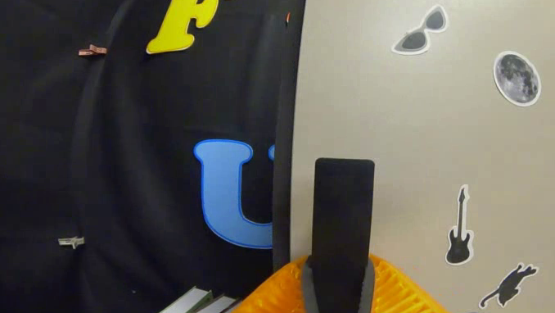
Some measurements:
What distance is there between the beige cabinet door near (465, 148) and the spot at (151, 200)? In centimetres, please. Tell me briefly.
Just about 78.4 cm.
Let me know the depth of the beige cabinet door near (465, 148). In centimetres, please. Answer in a sentence.
I'd say 14.4 cm.
What's the distance from my viewpoint to the spot at (183, 185)? In centimetres, please. Tell me briefly.
70.0 cm, roughly.
Tell me the distance from the camera to the spot at (139, 15). In centimetres, please. Answer in a sentence.
That's 76.3 cm.
what's the real distance the spot at (551, 190) to the spot at (183, 185)
In centimetres, please. Tell me briefly.
About 75.2 cm.
